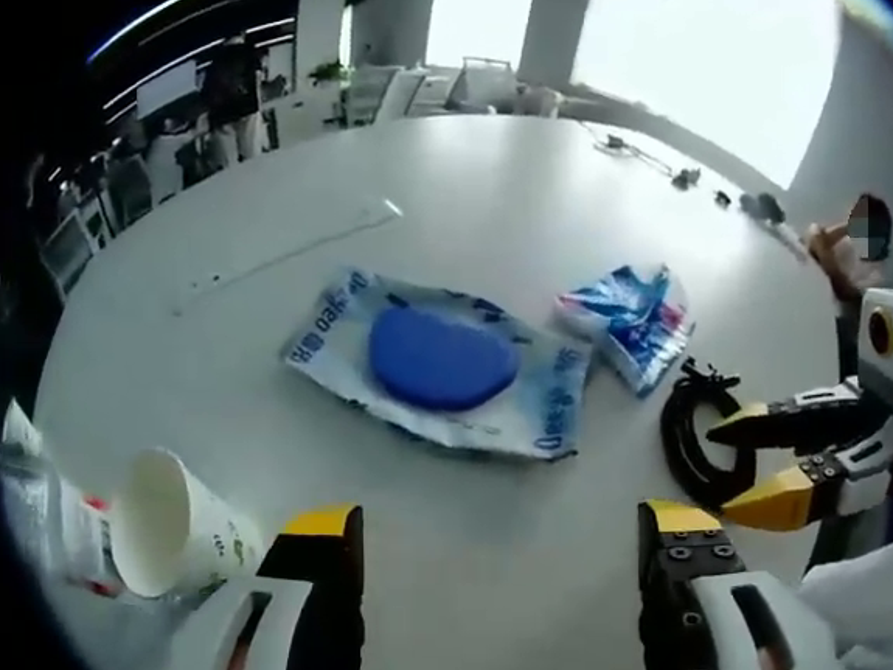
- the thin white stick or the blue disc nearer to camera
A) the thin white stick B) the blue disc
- B)
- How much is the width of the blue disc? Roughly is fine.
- 4 inches
